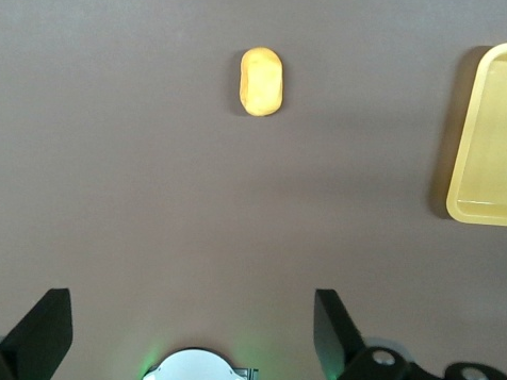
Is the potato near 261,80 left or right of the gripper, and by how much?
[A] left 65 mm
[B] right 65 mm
[B]
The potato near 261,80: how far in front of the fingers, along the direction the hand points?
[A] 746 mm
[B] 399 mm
[B]
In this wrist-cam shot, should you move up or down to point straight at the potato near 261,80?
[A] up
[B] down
[A]
